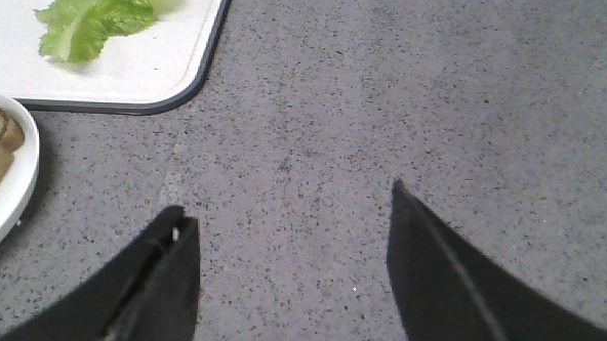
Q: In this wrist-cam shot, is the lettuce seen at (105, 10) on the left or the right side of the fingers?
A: Left for the lettuce seen at (105, 10).
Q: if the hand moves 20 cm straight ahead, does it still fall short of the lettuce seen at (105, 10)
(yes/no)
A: Yes
